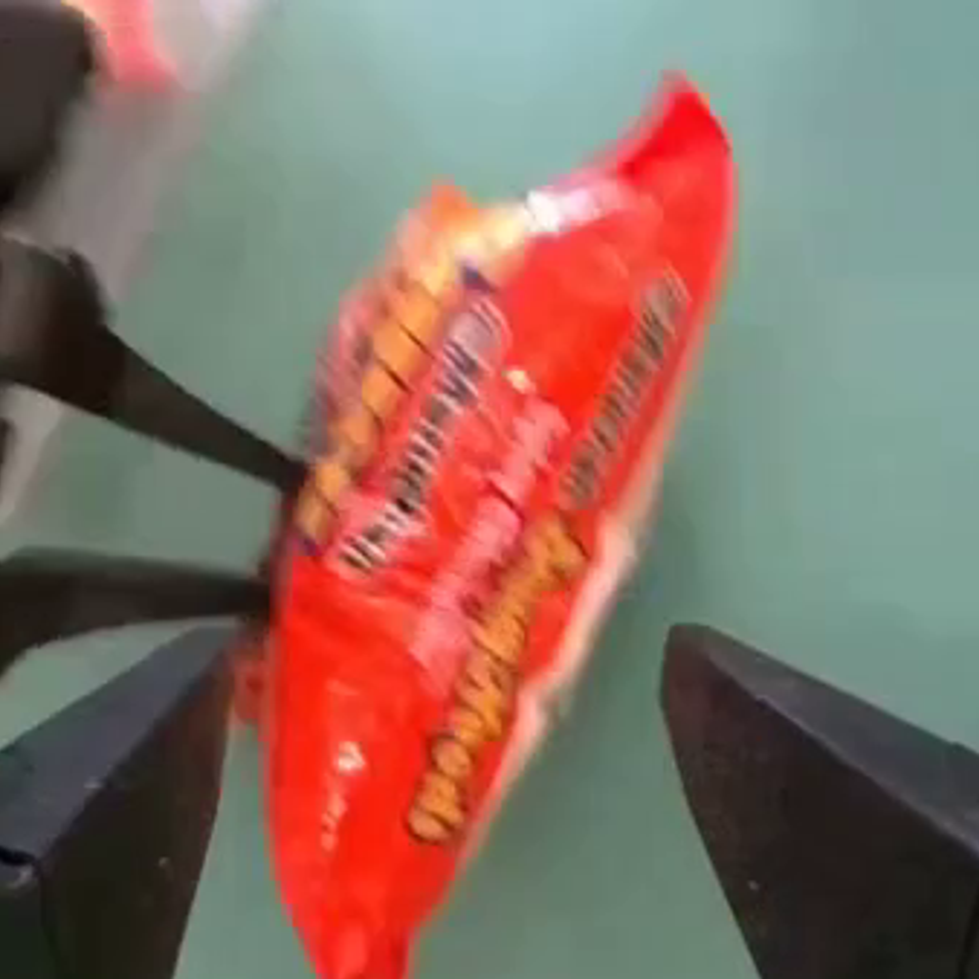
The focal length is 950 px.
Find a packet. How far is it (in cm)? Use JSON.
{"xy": [505, 522], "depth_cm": 15.1}
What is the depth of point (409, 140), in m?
0.27
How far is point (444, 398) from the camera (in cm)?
15.5
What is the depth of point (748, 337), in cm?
19.6
